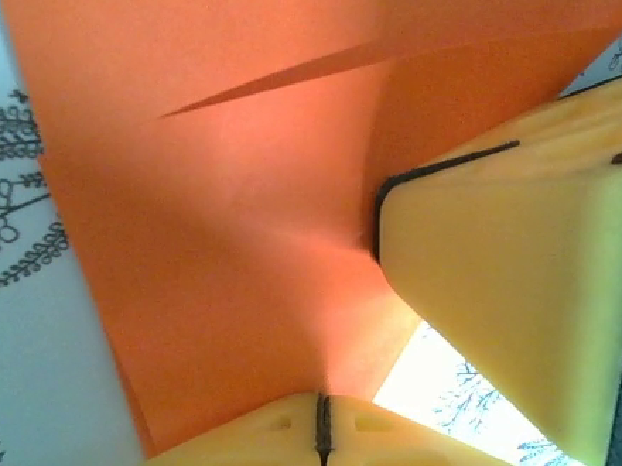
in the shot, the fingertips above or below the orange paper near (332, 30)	Below
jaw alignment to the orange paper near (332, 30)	Right by 0.0 inches, then up by 2.5 inches
